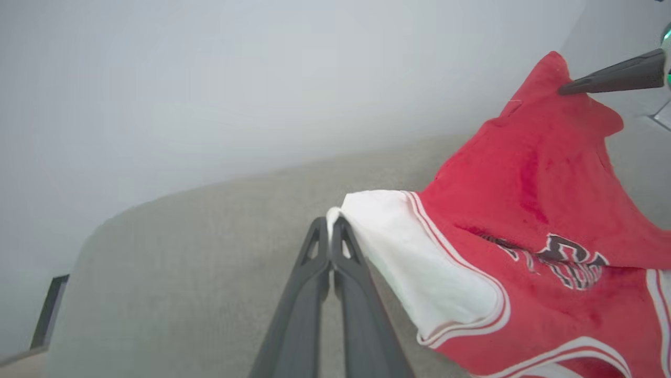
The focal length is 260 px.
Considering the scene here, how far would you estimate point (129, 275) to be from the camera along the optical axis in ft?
0.95

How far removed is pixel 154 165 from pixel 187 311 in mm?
348

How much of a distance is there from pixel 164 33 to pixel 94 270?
12.57 inches

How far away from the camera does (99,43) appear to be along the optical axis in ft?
1.08

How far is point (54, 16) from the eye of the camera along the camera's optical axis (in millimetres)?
294

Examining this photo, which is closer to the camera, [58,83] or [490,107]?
[58,83]

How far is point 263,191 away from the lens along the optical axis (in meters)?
0.36

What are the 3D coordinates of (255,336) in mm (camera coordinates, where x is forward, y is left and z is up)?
(238, 74, -146)

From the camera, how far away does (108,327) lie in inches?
9.97

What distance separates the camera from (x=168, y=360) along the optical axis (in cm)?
22.9

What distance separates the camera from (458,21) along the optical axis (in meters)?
0.43

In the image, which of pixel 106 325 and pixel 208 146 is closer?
pixel 106 325

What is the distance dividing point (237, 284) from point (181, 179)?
32.4cm

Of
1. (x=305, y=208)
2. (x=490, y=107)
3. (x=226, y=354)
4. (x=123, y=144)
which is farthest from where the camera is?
(x=490, y=107)

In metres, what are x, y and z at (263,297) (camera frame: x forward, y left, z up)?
(0.261, 0.072, -0.119)

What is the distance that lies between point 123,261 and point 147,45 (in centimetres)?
28.9

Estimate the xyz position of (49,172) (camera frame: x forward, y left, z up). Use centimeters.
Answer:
(41.6, 49.0, 1.5)

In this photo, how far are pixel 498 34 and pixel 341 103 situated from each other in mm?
323

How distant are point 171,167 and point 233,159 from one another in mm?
119

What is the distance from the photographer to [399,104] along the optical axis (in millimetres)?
528

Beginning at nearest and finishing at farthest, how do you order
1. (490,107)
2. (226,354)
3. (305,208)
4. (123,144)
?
(226,354) < (305,208) < (123,144) < (490,107)

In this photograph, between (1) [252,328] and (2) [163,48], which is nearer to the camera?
(1) [252,328]

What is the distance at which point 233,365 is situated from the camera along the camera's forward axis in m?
0.22
